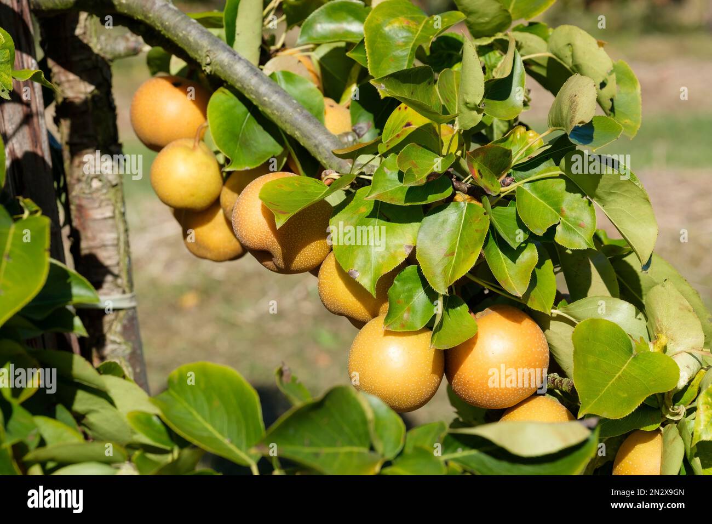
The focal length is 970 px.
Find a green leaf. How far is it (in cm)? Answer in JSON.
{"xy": [513, 463], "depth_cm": 59.8}
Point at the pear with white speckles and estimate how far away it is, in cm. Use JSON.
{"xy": [498, 359], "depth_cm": 69.7}
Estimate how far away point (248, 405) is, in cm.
61.8
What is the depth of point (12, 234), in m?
0.589
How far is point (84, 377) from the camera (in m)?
0.668
